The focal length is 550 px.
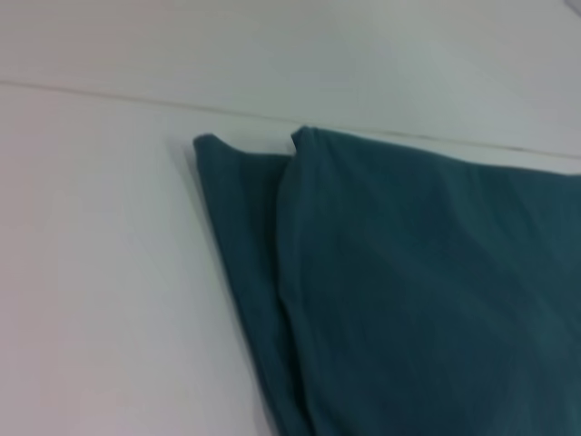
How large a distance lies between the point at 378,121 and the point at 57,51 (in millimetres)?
226

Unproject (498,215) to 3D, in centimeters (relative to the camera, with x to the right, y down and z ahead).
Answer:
(13.9, -0.4, 36.2)

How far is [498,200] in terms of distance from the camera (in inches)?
14.63

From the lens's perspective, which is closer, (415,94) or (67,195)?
(67,195)

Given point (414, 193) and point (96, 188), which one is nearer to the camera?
point (96, 188)

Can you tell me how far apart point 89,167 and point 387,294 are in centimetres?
15.9

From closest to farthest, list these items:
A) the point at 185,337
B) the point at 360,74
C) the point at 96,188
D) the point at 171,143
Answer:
the point at 185,337 → the point at 96,188 → the point at 171,143 → the point at 360,74

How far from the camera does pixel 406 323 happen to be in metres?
0.265

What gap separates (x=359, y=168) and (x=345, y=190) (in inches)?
0.85

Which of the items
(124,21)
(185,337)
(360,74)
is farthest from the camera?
(360,74)

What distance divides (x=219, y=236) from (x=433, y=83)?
1.060 ft

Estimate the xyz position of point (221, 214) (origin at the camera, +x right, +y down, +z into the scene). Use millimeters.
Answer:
(-32, -3, 278)

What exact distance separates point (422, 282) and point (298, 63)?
0.220 meters

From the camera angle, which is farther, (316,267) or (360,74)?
(360,74)

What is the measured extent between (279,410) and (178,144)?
15.8 centimetres

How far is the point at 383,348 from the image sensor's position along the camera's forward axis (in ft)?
0.830

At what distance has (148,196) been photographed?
27.4cm

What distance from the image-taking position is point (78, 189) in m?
0.259

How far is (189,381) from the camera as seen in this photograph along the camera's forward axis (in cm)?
21.8

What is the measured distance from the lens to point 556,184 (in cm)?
41.0

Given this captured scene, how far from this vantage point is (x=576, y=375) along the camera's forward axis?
11.49 inches

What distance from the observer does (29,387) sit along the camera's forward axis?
0.632 ft

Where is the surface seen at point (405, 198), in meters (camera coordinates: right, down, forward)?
(0.071, -0.014, 0.324)
